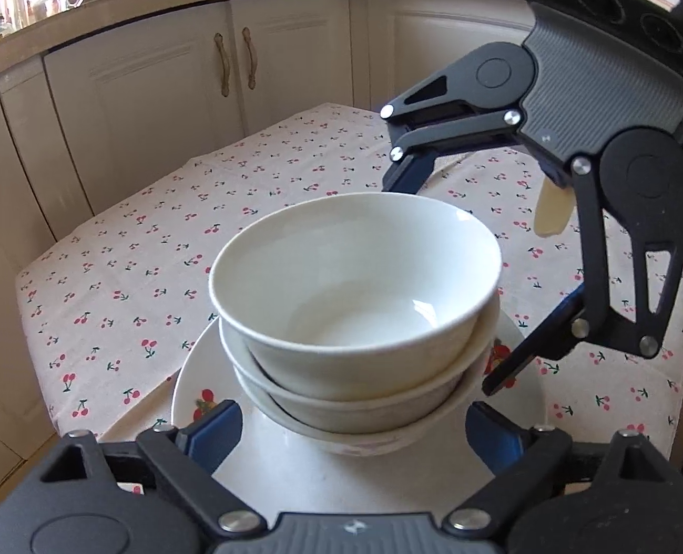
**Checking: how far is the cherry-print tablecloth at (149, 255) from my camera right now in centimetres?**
Approx. 34.5 cm.

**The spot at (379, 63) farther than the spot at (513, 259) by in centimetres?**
Approx. 62.8 cm.

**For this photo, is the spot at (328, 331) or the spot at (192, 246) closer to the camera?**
The spot at (328, 331).

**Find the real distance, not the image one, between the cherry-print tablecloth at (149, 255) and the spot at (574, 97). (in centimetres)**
Approx. 35.6 cm.

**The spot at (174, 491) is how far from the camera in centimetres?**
Approx. 6.6 cm.

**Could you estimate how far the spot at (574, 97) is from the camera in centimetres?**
Approx. 13.0 cm.

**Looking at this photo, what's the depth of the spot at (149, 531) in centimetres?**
Approx. 5.1 cm.

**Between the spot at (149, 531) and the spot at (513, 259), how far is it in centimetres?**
Approx. 31.4 cm.

